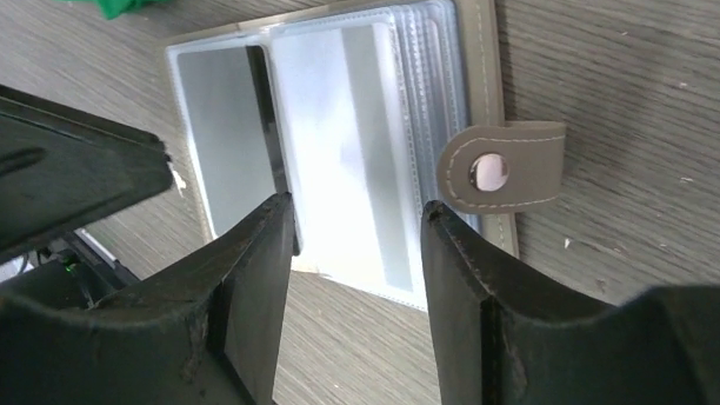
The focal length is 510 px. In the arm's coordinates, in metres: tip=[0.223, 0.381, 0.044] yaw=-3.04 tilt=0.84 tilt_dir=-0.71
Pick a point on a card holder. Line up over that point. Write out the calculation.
Card holder: pixel (339, 98)
Going straight down, the gripper lands at: (384, 195)
Error right in the picture ≈ -0.017 m
Error up in the picture ≈ 0.029 m
Picture right, in the arm's axes = (cos(yaw), sin(yaw)) = (cos(-3.04), sin(-3.04)) = (-0.995, -0.101)
Picture up, in the arm's axes = (-sin(yaw), cos(yaw)) = (0.101, -0.995)
Move = error right · picture right + error up · picture up = -0.017 · (-0.995, -0.101) + 0.029 · (0.101, -0.995) = (0.020, -0.027) m
Goal = tip + move = (0.223, 0.381) + (0.020, -0.027) = (0.243, 0.354) m
Length of the move = √(0.020² + (-0.027)²) = 0.034 m
Lined up before moving (within 0.02 m)? 0.034 ≥ 0.02, so no
